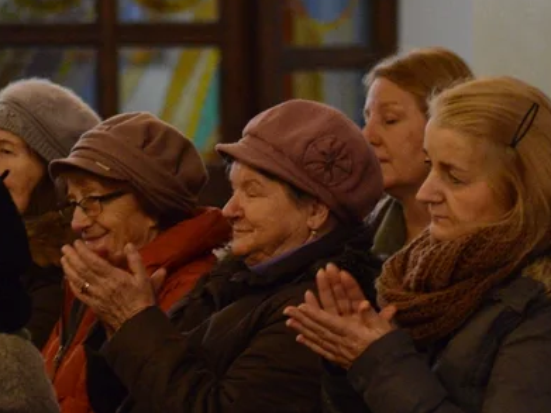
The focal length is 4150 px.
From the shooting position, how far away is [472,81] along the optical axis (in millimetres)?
6450

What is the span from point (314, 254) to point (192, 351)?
425mm

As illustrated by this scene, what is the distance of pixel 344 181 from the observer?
7494 mm

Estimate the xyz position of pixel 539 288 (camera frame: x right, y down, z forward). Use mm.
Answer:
(382, 118, 6014)

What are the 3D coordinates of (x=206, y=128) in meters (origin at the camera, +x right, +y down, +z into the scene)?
(-0.23, -0.26, 13.84)

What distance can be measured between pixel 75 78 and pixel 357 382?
24.6ft

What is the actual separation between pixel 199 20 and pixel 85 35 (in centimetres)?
48

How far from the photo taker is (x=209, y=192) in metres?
13.6

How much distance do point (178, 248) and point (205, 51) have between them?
5844 mm

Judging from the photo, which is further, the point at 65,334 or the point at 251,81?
the point at 251,81

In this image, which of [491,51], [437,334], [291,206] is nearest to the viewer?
[437,334]

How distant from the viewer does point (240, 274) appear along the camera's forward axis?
737cm

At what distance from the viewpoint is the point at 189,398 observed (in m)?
6.74

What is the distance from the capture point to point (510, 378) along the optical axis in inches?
232

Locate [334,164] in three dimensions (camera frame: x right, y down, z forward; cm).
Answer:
(11, -8, 748)

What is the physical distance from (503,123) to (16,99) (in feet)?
10.2

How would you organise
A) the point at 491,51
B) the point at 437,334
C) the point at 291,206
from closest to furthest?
the point at 437,334 → the point at 291,206 → the point at 491,51

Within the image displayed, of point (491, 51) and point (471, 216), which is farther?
point (491, 51)

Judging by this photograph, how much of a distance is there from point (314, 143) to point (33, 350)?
1.50 meters

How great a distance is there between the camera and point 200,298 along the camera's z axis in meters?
7.62

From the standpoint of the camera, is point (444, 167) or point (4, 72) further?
point (4, 72)

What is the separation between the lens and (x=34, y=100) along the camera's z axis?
9.20m

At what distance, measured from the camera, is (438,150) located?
630cm
